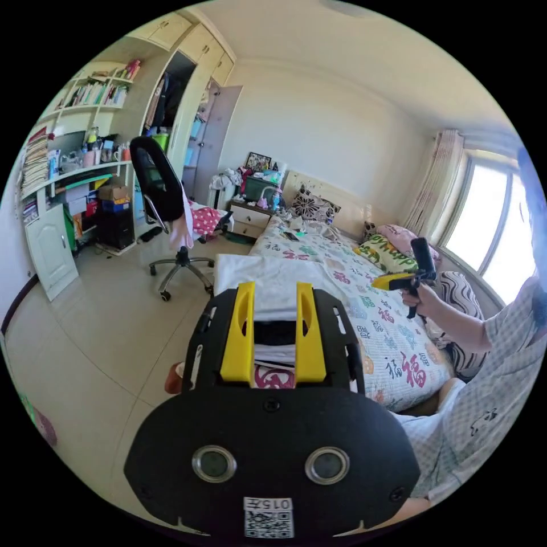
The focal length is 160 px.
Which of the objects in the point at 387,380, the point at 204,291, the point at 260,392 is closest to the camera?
the point at 260,392

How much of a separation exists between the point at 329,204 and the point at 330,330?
6.868ft

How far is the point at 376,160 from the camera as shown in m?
1.610

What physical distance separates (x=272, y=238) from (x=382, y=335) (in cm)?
92.9

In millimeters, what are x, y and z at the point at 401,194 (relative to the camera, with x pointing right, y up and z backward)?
(1917, 1279, -1755)

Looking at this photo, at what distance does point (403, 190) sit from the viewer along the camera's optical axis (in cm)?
172.0

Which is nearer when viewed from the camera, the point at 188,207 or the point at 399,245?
the point at 188,207

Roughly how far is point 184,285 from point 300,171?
197.2 centimetres

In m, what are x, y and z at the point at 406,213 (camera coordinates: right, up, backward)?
(1.933, 0.952, -1.762)

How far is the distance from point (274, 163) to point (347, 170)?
101.1 centimetres

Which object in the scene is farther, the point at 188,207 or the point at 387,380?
the point at 188,207

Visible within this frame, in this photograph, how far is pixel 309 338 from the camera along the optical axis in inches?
2.99

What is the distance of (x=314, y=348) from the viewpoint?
71 millimetres

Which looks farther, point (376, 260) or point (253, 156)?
point (253, 156)

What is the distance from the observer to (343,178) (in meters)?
1.836

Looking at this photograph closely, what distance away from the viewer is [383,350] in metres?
0.522

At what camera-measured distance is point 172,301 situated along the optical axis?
3.011 feet

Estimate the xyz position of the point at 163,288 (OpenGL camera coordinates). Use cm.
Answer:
(-70.6, -6.2, -87.3)

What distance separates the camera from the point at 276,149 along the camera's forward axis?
1.738 m

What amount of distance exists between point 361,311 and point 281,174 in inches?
75.32

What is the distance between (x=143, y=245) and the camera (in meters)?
1.271

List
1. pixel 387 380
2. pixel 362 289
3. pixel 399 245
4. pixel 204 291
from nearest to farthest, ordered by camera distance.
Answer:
pixel 387 380, pixel 362 289, pixel 204 291, pixel 399 245

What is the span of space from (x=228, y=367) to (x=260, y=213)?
1.823 m
